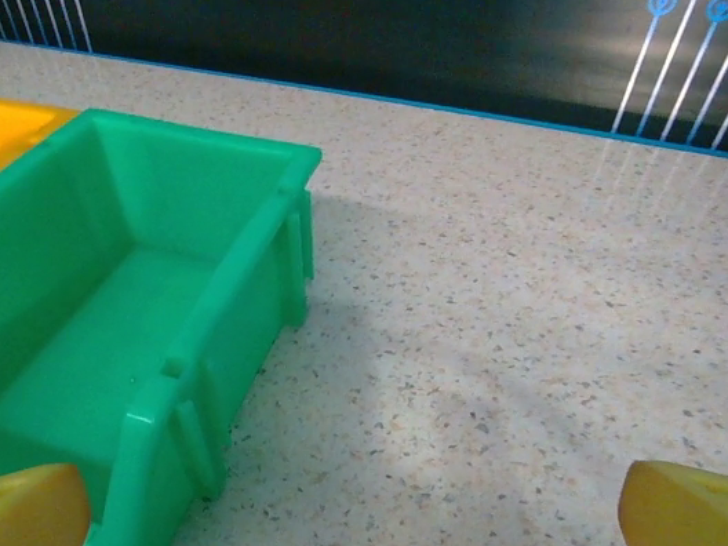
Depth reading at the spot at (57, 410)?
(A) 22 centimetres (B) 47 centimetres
A
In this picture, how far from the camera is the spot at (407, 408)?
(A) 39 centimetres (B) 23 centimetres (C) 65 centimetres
B
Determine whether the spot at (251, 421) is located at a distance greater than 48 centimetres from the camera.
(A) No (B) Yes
A
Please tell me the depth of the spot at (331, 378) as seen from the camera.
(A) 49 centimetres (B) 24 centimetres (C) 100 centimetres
B
